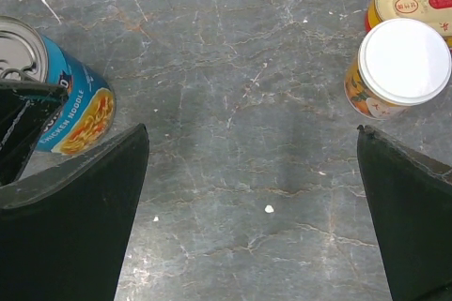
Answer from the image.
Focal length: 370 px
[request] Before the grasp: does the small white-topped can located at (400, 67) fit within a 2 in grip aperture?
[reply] no
